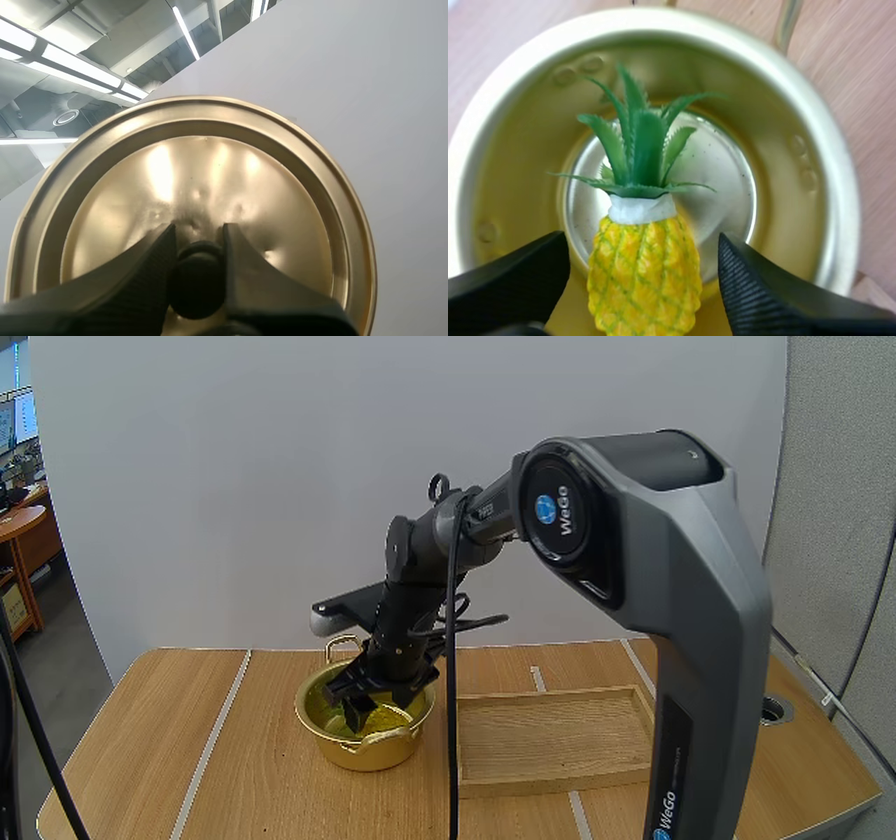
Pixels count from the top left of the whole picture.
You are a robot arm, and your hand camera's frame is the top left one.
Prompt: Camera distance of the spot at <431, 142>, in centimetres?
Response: 39.1 cm

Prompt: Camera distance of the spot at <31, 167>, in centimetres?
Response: 220.4 cm

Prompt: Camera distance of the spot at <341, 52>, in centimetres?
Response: 47.2 cm

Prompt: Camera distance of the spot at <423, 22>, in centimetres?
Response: 46.0 cm

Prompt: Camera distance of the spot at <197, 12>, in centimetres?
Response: 251.9 cm

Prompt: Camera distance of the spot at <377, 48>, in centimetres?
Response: 46.1 cm

